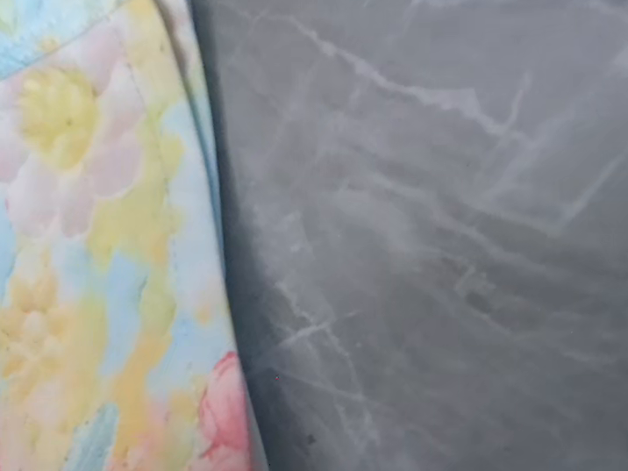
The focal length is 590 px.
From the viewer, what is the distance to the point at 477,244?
0.113 m

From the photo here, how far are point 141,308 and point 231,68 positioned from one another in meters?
0.054

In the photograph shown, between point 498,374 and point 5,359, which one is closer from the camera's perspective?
point 498,374

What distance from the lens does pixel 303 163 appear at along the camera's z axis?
0.418 ft

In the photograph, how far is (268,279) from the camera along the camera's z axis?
12.6cm

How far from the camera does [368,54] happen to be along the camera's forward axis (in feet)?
0.415

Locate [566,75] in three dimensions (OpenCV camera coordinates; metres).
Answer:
(0.041, -0.024, 0.113)

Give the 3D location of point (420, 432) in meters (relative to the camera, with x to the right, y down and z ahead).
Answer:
(0.019, 0.035, 0.111)

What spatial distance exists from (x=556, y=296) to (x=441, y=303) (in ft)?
0.060

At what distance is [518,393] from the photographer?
10.7cm

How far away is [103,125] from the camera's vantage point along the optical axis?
13.2 centimetres

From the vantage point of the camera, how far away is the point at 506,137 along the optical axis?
11.5cm

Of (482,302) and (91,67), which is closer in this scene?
(482,302)

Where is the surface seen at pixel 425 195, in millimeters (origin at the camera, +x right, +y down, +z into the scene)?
(20, -6, 118)

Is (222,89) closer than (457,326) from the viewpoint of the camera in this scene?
No

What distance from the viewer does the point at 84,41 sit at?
0.437ft

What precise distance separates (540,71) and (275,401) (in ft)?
0.244

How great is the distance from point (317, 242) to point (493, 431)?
0.153 ft

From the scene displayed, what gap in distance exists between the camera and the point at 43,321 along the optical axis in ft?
0.432

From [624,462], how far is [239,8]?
0.112 meters

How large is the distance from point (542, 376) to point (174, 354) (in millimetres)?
67
